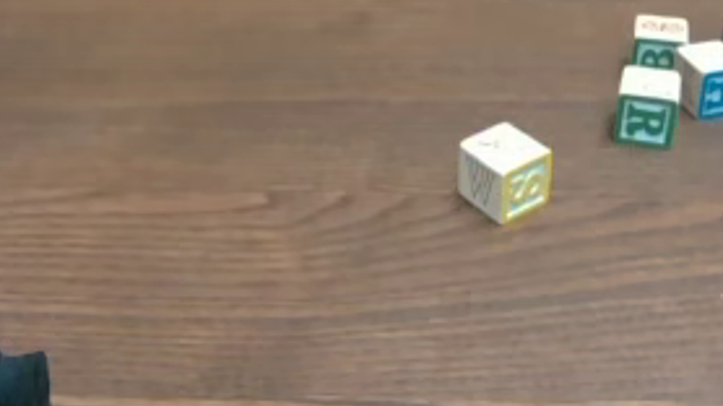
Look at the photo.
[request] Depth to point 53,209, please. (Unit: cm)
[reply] 41.4
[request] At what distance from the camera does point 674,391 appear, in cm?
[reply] 30.6
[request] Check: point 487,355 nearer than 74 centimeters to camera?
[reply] yes
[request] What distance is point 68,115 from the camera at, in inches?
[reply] 19.0
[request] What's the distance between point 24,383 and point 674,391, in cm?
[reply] 25.8
